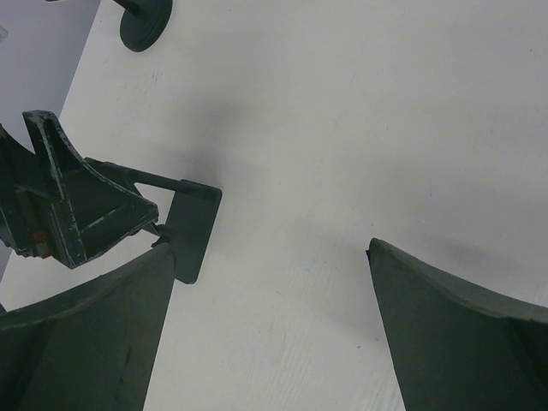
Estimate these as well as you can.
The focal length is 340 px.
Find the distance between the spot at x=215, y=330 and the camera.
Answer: About 351 mm.
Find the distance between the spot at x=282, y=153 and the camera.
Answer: About 348 mm.
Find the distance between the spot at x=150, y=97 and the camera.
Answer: About 495 mm.
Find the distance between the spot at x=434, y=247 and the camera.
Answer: About 256 mm.
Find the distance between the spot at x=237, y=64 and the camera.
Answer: About 409 mm.
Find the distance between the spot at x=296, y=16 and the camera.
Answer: About 374 mm.
